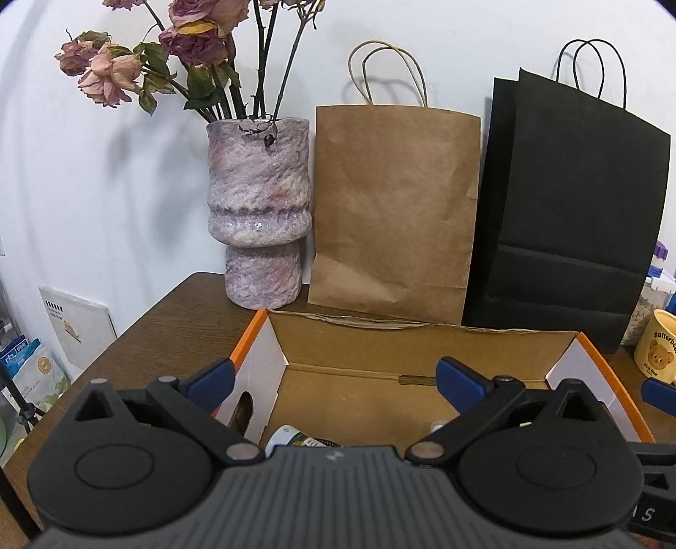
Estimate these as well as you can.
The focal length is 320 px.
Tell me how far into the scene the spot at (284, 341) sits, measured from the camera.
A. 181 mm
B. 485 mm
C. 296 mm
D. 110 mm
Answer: C
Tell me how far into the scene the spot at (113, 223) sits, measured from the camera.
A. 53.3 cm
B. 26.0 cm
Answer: A
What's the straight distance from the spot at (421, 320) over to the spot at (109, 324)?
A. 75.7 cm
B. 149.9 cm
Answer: A
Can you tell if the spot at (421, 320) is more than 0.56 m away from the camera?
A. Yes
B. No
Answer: B
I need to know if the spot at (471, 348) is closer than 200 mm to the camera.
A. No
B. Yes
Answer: A
